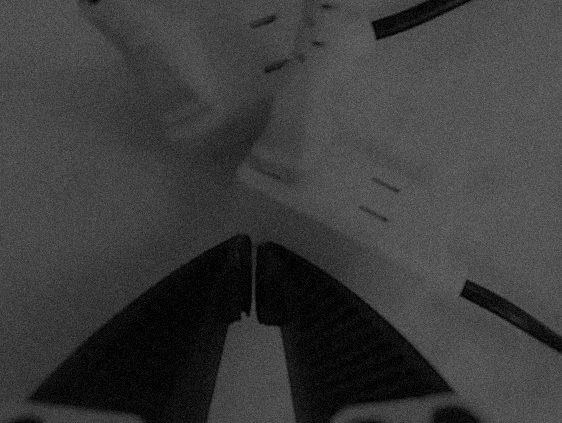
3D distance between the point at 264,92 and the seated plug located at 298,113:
17 mm.
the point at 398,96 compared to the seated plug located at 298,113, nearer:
The seated plug located at 298,113.
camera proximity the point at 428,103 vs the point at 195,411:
The point at 195,411.
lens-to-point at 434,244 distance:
123 mm.
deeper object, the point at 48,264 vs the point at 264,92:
The point at 48,264.
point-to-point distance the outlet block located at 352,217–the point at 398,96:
38 mm.
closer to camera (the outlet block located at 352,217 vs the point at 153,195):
The outlet block located at 352,217.
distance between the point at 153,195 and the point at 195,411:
62 mm.
